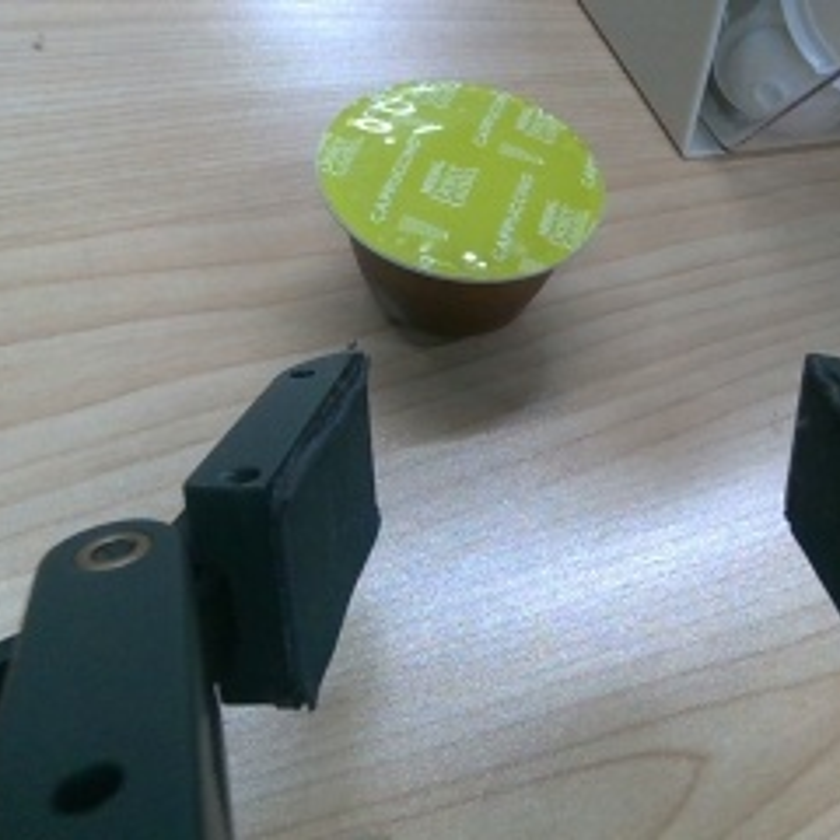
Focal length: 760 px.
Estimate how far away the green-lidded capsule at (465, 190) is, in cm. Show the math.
Physical size ~ 4.8 cm
Endpoints: (410, 84), (524, 301)
Apparent size = sqrt((524 - 410)**2 + (301 - 84)**2) = 245 px
Depth = focal length * physical size / apparent size = 760 * 4.8 / 245 = 14.9 cm
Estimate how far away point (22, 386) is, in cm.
14.0
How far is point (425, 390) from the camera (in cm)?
15.7
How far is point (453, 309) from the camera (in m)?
0.147
